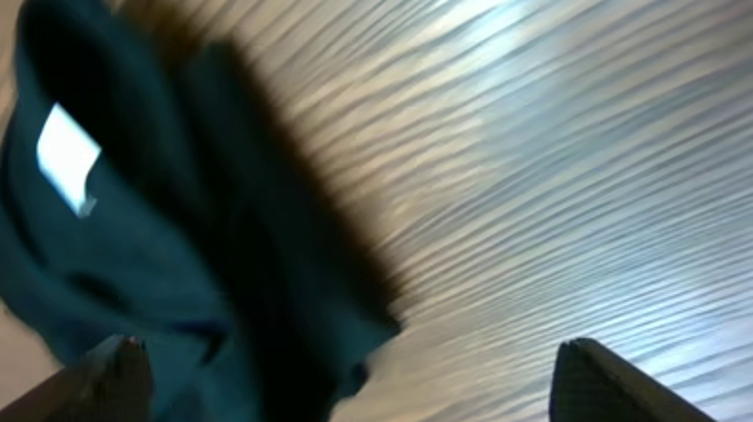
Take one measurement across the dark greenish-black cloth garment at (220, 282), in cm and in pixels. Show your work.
True span ~ 19.6 cm
Edges: (15, 71), (335, 400)
Span in pixels = sqrt((335 - 15)**2 + (400 - 71)**2) = 459 px
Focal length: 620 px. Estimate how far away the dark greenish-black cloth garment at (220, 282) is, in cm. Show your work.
Distance from the camera = focal length * true span / span in pixels = 620 * 19.6 / 459 = 26.5 cm
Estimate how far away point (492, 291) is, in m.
0.27
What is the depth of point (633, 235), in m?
0.24
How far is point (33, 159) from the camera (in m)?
0.25
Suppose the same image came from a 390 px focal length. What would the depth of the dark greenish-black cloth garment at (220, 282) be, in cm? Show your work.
Distance from the camera = focal length * true span / span in pixels = 390 * 19.6 / 459 = 16.7 cm
